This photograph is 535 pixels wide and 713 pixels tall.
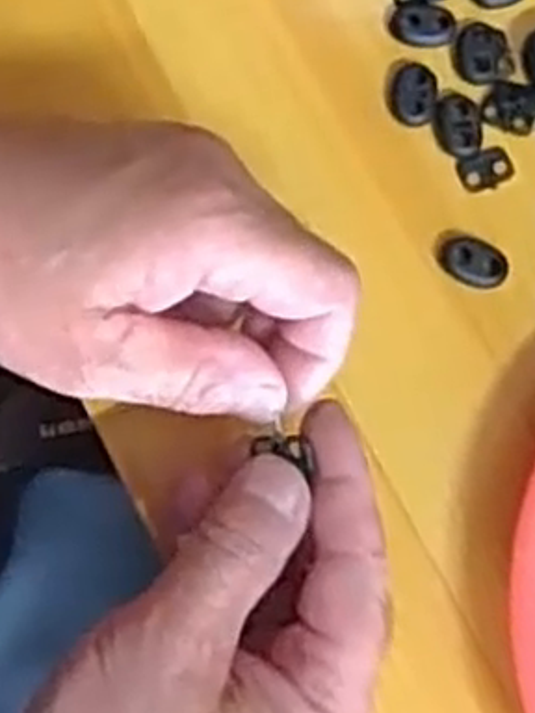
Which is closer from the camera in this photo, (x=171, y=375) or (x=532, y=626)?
(x=171, y=375)

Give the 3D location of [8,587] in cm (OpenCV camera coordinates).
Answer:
(-10.3, 9.1, 50.8)

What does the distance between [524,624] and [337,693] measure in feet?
0.280

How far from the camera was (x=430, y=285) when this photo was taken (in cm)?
42.3

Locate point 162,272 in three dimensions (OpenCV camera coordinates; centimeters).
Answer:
(-2.7, -2.1, 31.8)

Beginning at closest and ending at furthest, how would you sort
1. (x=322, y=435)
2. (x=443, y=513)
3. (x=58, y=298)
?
(x=58, y=298) → (x=322, y=435) → (x=443, y=513)

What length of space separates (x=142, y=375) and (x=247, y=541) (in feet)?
0.172

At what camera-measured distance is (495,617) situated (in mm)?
399

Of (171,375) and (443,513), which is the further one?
(443,513)

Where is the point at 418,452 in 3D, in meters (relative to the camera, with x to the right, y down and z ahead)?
(0.048, 0.030, 0.419)

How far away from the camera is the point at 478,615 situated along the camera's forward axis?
1.316ft

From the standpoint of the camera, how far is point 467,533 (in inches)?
16.16

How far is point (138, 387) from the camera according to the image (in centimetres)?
33.3

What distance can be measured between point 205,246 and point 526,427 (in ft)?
0.494

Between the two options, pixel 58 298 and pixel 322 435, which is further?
pixel 322 435

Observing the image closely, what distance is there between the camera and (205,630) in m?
0.329

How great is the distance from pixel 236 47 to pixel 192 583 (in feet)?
0.625

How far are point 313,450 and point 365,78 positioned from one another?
0.139m

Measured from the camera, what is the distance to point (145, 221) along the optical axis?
31.4cm

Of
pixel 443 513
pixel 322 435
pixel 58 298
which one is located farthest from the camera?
pixel 443 513

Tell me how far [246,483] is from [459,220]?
128 millimetres

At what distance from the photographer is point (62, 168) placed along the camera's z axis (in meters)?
0.320

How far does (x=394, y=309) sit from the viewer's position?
1.388 feet
